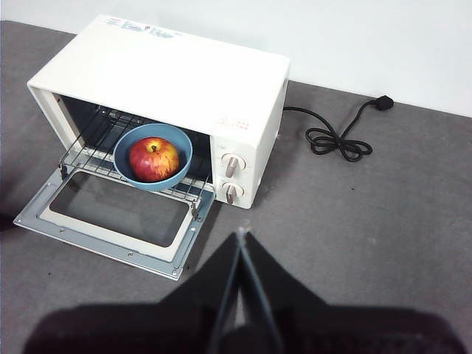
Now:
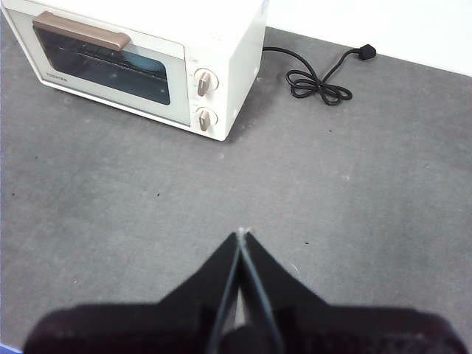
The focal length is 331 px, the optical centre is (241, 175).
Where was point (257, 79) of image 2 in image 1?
[277, 137]
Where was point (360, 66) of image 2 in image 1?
[378, 116]
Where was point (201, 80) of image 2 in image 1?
[230, 166]
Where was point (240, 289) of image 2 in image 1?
on the gripper
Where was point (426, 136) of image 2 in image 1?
[450, 190]
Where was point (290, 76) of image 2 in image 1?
[310, 134]
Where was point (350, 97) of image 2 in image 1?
[370, 152]
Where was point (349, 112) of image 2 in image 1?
[371, 167]
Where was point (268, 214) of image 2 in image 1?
hidden
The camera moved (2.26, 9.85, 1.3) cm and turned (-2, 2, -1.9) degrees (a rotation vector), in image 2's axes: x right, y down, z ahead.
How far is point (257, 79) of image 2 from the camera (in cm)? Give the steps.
Same point in image 1: (277, 137)
Lens distortion: small
With the camera's turn undone = (277, 137) rotated by (2, -2, 1.9) degrees = (267, 126)
Disparity in y = 126 - 79 = 47 px
Pixels from centre = 126 - 175 = -49 px
Depth = (focal length × move down - pixels from centre × move ahead) / disparity = (331 × 9.85 - (-49) × 1.3) / 47 = (3260.35 - (-63.7)) / 47 = 3324.05 / 47 = 70.7 cm
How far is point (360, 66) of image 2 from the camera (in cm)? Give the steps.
Same point in image 1: (378, 116)
Lens distortion: small
With the camera's turn undone = (378, 116) rotated by (2, -2, 1.9) degrees = (368, 109)
Disparity in y = 109 - 66 = 43 px
Pixels from centre = 109 - 175 = -66 px
Depth = (focal length × move down - pixels from centre × move ahead) / disparity = (331 × 9.85 - (-66) × 1.3) / 43 = (3260.35 - (-85.8)) / 43 = 3346.15 / 43 = 77.8 cm
